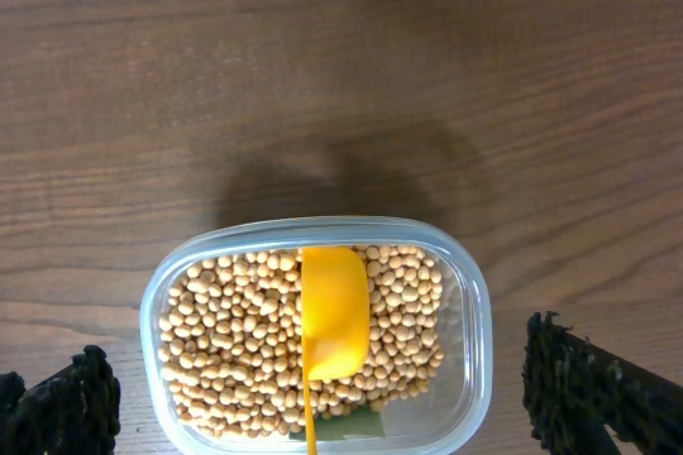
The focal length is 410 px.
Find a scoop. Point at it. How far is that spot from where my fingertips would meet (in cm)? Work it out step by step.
Where the fingertips would meet: pixel (304, 376), depth ≈ 9.5 cm
Scoop: pixel (335, 316), depth ≈ 19.4 cm
Ahead = object depth - fingertip depth = 19.4 - 9.5 = 9.9 cm
Right of the fingertips ≈ 1.5 cm
Down from the fingertips ≈ 0.8 cm
Straight-line distance = √(ahead² + right² + down²) = √(9.9² + 1.5² + 0.8²) = 10.0 cm
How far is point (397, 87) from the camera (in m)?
0.24
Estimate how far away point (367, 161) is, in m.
0.25
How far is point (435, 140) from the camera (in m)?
0.24
